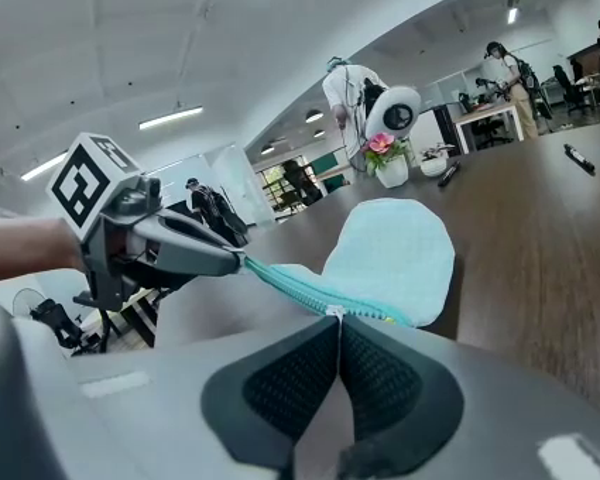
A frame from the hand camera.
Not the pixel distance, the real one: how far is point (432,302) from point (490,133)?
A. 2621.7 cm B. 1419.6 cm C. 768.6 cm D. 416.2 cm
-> D.
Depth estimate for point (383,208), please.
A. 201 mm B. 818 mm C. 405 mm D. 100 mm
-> A.
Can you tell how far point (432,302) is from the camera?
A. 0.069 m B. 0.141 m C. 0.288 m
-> B.
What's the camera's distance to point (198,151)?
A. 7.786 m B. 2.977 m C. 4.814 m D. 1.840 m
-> C.
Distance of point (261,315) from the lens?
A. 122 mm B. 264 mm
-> B.
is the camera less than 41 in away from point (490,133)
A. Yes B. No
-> B.
